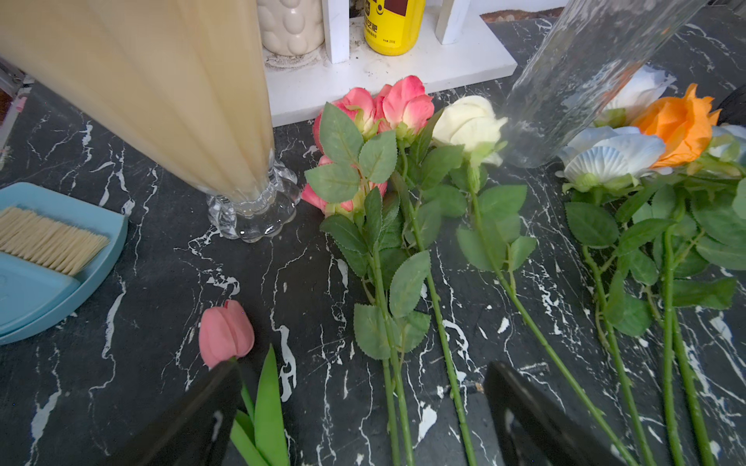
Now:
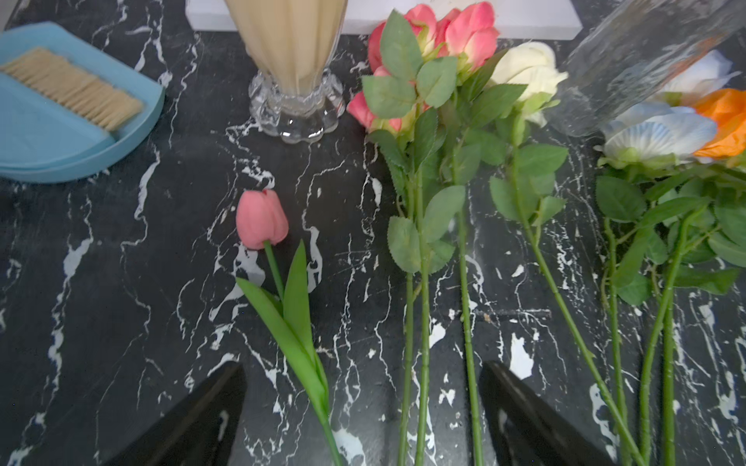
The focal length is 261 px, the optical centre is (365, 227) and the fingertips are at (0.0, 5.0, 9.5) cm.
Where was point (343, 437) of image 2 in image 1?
out of view
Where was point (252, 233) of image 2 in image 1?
[213, 356]
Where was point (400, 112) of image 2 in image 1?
[348, 195]
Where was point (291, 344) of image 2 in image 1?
out of view
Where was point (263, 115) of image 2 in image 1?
[221, 222]
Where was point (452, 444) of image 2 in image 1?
out of view
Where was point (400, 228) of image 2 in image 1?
[364, 316]
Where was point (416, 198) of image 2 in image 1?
[377, 279]
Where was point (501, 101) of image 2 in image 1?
[444, 164]
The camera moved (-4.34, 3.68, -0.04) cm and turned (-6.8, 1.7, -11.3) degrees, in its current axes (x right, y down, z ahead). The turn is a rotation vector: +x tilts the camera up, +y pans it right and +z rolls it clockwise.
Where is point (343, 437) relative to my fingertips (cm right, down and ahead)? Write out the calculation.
Match in image 1: out of view, so can't triangulate
Depth ≈ 18.8 cm
Right of the camera ≈ -1.5 cm
Down from the camera ≈ 14.2 cm
From the fingertips = (right, down, depth) − fingertips = (-1.5, 14.2, 18.8) − (0.0, 5.0, 9.5) = (-1.5, 9.2, 9.3) cm
Between the fingers? no
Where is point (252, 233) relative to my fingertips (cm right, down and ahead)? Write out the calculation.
Match in image 1: (213, 356)
Lens distortion: small
Without the rotation = (213, 356) rotated by (6.8, -1.7, 11.3) degrees = (190, 290)
Shift in x = 190 − 252 = -62 px
Pixels from centre = 190 − 365 = -175 px
Depth = (focal length × move right − pixels from centre × move ahead) ÷ shift = (261 × (-4.34) − (-175) × (-0.04)) ÷ (-62) = (-1132.74 − 7) ÷ (-62) = -1139.74 ÷ (-62) = 18.4 cm
Right of the camera = (x − centre x) × depth ÷ focal length = (252 − 365) × 18.4 ÷ 261 = -8.0 cm
Down from the camera = (y − centre y) × depth ÷ focal length = (233 − 227) × 18.4 ÷ 261 = 0.4 cm
From the fingertips = (right, down, depth) − fingertips = (-8.0, 0.4, 18.4) − (0.0, 5.0, 9.5) = (-8.0, -4.6, 8.9) cm
Between the fingers? no
